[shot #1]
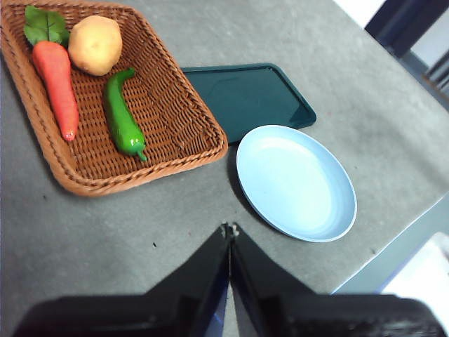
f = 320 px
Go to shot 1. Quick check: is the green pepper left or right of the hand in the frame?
Left.
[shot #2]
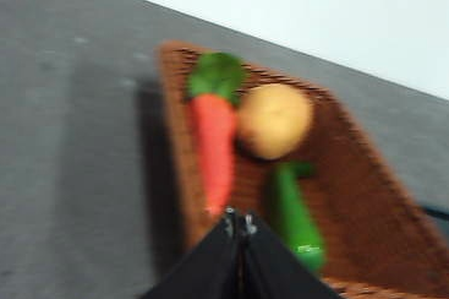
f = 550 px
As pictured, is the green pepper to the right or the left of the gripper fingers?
Right.
